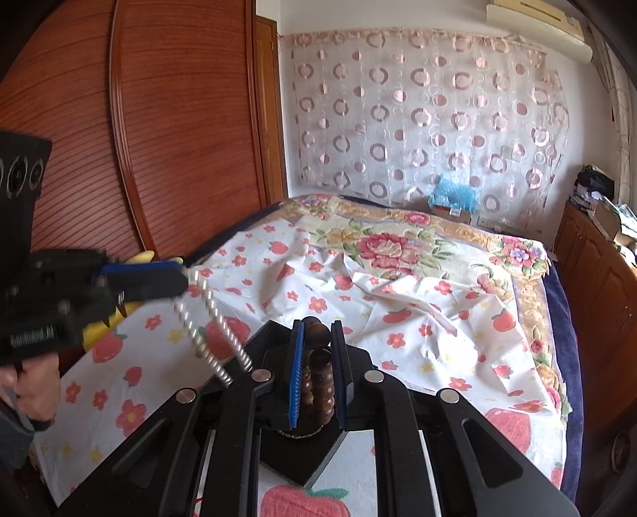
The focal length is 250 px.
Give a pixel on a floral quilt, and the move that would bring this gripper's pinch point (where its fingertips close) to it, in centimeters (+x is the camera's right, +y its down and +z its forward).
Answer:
(398,242), offset (35.4, -14.6, 90.0)

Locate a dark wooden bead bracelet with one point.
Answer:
(319, 374)

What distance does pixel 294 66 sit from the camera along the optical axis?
1.580 meters

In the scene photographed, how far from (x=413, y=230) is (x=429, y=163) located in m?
0.894

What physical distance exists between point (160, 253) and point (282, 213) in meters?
0.613

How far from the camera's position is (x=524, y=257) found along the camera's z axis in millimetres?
831

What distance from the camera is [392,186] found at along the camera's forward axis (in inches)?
72.49

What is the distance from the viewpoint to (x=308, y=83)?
163.5cm

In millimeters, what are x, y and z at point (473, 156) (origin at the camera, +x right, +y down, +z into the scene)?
(1145, -817, 1402)

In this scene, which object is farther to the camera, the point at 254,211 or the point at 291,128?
the point at 291,128

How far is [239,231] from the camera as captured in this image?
1.034 meters

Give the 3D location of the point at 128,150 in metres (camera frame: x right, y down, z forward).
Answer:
(-0.641, -0.399, 0.574)

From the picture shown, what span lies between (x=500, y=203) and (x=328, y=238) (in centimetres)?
141.6

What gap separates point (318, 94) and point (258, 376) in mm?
2169

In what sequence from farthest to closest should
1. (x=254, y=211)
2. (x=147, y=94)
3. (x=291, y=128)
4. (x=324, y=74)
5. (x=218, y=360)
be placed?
(x=291, y=128)
(x=324, y=74)
(x=254, y=211)
(x=147, y=94)
(x=218, y=360)

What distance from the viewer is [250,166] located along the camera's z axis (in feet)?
3.785

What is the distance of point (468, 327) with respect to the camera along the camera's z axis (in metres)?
0.584

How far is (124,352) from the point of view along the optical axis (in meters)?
0.276

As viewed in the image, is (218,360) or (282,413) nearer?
(282,413)
